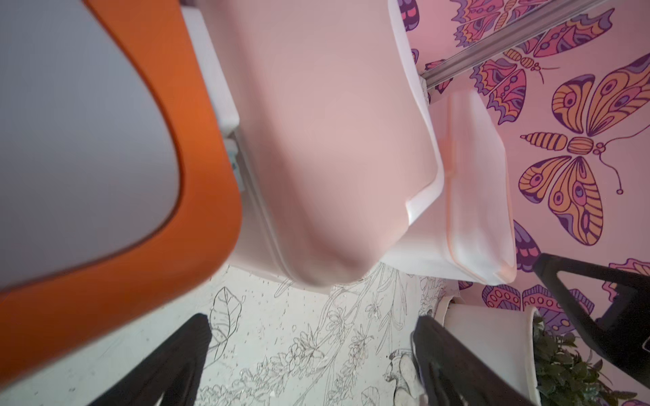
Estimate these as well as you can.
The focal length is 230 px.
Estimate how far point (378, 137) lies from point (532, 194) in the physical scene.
Going straight from point (532, 194) to point (378, 137) covers 22.4 inches.
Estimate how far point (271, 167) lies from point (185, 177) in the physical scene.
Going straight from point (185, 177) to point (271, 167) covers 1.3 inches.
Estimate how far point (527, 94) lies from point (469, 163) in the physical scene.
Going straight from point (469, 163) to point (527, 94) covers 16.0 inches.
